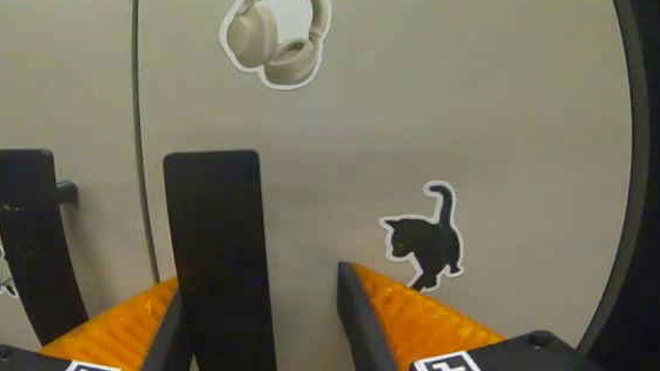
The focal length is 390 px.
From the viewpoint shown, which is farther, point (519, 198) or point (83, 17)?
point (519, 198)

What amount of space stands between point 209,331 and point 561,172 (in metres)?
0.18

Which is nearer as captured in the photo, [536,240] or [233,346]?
[233,346]

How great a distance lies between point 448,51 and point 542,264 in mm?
134

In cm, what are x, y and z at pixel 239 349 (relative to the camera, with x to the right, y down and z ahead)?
(-3.0, 7.1, 12.6)

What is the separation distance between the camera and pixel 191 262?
0.12m

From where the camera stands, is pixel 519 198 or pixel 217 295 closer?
pixel 217 295

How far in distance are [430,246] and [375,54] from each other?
0.318 ft

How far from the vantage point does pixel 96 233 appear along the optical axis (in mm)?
143

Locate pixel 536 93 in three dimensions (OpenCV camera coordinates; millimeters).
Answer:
(101, -43, 157)

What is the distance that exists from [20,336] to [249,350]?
15.1cm

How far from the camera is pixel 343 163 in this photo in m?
0.15

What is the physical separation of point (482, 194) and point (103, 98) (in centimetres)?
17.2

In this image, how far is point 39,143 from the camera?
0.13m

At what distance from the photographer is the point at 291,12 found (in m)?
0.14

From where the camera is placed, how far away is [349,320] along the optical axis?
5.26 inches

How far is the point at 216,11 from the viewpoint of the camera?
131mm

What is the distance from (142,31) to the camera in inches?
5.03

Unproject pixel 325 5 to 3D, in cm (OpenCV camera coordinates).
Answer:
(0.0, -8.2, 13.7)

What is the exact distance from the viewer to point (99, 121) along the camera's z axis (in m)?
0.13
